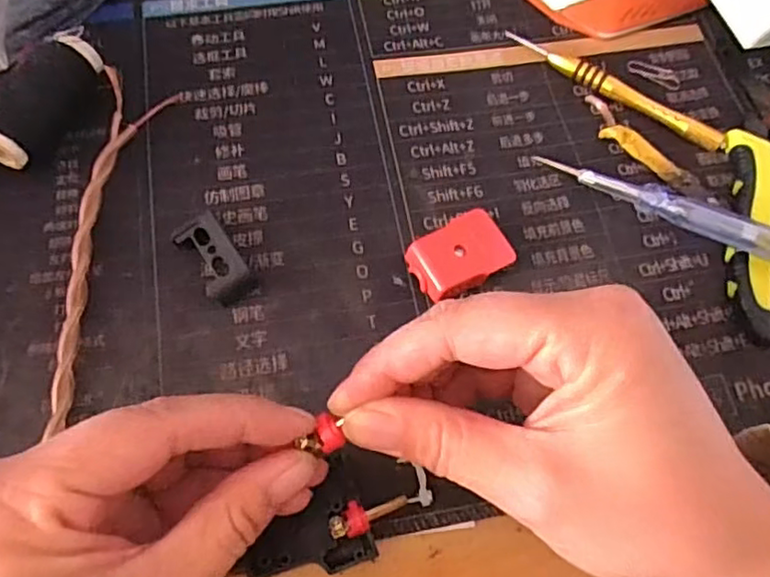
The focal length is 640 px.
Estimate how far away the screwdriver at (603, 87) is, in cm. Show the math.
Opposite edges: (506, 32), (724, 146)
Actual size parallel to the image plane ~ 12.0 cm
Apparent size = sqrt((724 - 506)**2 + (146 - 32)**2) = 246 px
Depth = focal length * actual size / apparent size = 640 * 12.0 / 246 = 31.2 cm
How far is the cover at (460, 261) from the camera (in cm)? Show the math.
Opposite edges: (418, 285), (505, 235)
Actual size parallel to the image plane ~ 4.2 cm
Apparent size = sqrt((505 - 418)**2 + (285 - 235)**2) = 100 px
Depth = focal length * actual size / apparent size = 640 * 4.2 / 100 = 26.9 cm
